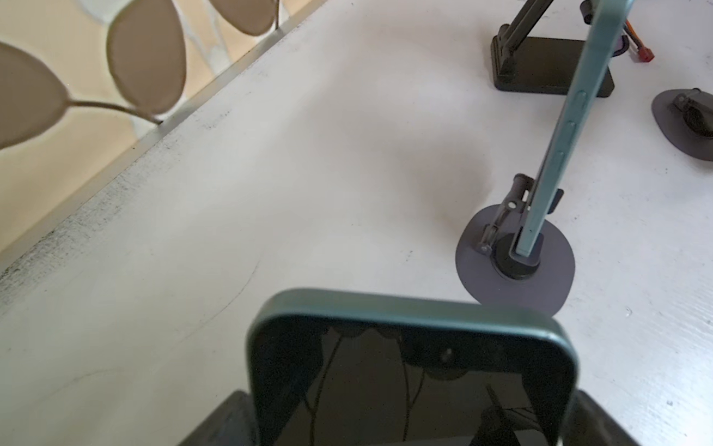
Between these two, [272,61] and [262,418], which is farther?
[272,61]

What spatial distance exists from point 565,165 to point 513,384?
0.086 meters

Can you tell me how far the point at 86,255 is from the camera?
0.958 ft

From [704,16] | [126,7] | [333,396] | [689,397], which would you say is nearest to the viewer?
[333,396]

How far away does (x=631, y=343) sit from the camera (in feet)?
0.720

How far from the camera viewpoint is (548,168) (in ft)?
0.431

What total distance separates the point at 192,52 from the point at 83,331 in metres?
0.234

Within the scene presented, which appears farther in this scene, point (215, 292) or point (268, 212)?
point (268, 212)

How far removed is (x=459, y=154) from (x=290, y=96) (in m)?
0.166

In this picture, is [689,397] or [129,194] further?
[129,194]

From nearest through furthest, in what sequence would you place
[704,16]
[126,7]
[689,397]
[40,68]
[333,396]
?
1. [333,396]
2. [689,397]
3. [40,68]
4. [126,7]
5. [704,16]

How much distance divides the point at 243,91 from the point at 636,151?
36.0cm

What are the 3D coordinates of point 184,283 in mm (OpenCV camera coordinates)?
(-114, 38, 274)

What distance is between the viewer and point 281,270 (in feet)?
0.886

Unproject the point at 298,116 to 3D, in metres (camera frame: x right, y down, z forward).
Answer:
(-0.050, -0.090, 0.337)

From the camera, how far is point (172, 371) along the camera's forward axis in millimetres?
248

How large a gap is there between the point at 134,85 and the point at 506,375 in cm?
36.6

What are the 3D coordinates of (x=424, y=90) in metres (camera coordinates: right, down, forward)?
(0.066, -0.119, 0.339)

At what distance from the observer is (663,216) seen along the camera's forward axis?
0.255m

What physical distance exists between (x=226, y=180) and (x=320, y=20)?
0.205 meters

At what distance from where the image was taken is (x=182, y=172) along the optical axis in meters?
0.319

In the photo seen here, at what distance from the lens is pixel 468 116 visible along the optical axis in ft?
1.049

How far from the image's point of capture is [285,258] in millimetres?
275
